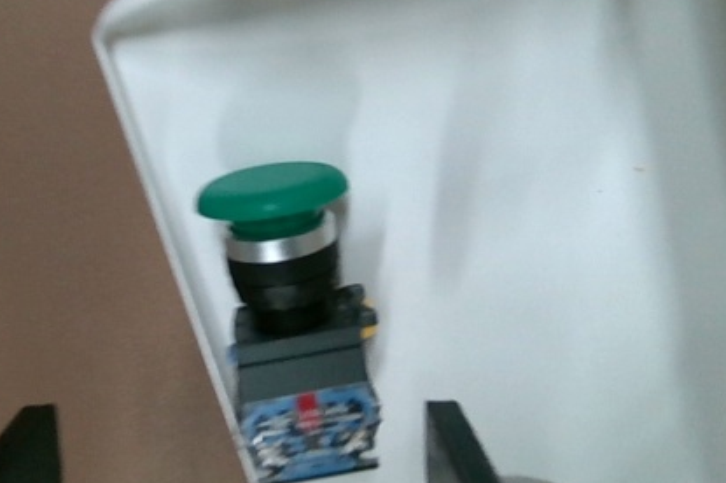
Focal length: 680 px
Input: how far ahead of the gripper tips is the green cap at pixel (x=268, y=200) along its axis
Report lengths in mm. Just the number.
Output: 6
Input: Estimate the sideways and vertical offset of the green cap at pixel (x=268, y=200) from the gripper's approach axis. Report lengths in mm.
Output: right 7 / up 53
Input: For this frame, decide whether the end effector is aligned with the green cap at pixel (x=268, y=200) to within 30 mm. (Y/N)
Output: N
